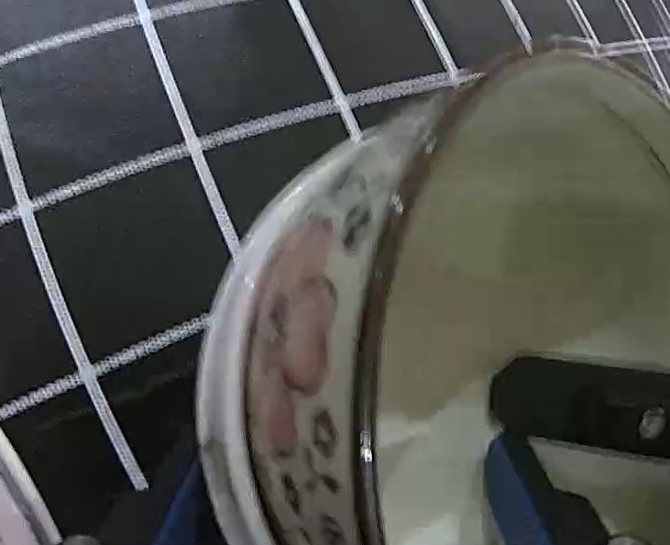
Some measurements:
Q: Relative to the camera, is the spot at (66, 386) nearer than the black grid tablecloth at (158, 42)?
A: Yes
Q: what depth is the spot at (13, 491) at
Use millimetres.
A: ~81 mm
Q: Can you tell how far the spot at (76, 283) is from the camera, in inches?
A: ~5.3 in
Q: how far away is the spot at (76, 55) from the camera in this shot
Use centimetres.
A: ~14.3 cm
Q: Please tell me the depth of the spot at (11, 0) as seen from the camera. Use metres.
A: ~0.136 m
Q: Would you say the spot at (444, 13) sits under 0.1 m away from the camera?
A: No
